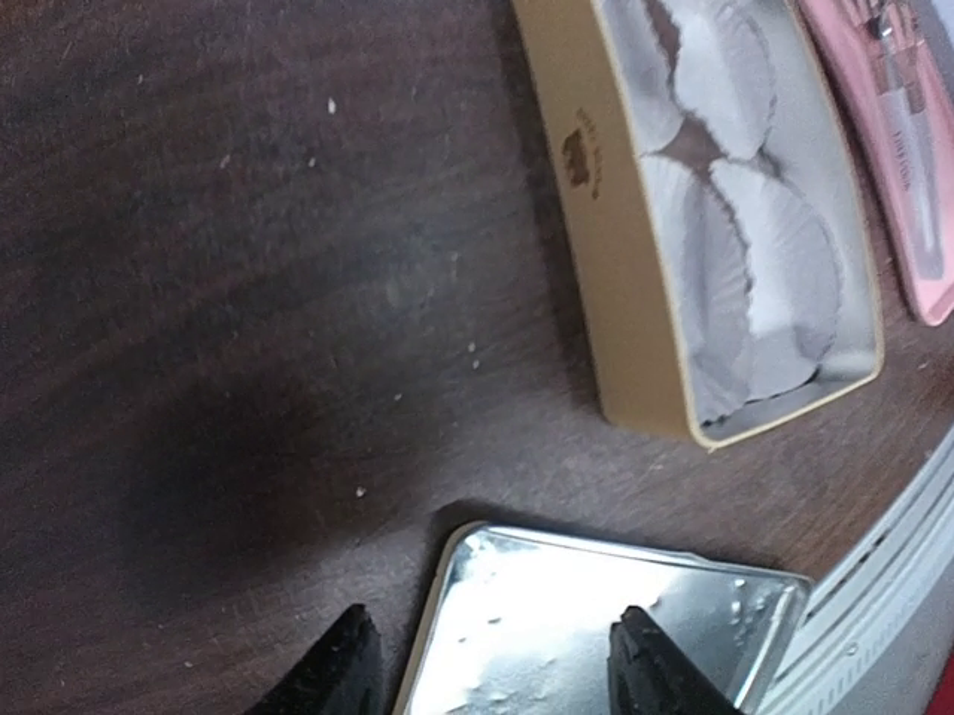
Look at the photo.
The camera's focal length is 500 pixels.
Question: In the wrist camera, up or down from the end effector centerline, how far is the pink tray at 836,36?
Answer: Looks like 20.1 cm up.

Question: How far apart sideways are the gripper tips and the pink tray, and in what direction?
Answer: 23.6 cm to the right, approximately.

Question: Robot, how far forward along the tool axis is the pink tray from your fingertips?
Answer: Approx. 24.9 cm.

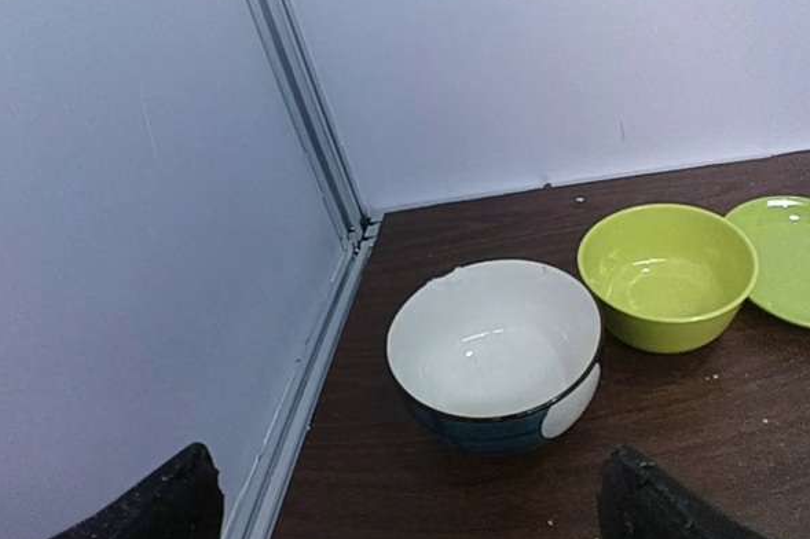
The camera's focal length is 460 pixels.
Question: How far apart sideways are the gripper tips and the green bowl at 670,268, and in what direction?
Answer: 18.1 cm to the right, approximately.

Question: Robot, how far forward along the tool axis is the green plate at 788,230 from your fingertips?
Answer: Approx. 19.9 cm.

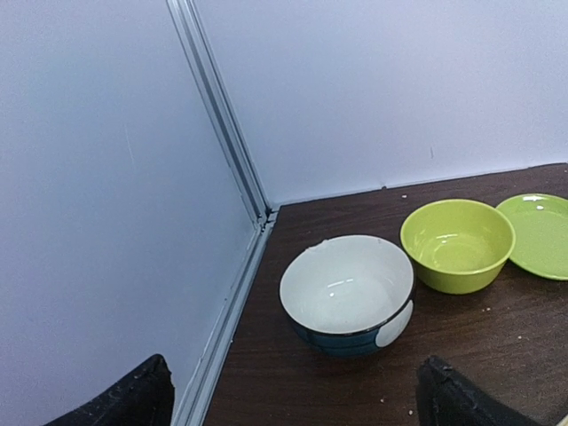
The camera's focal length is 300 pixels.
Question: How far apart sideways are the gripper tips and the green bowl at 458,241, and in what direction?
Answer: 17.8 cm to the right, approximately.

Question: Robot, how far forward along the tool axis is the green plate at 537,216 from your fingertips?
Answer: Approx. 20.2 cm.

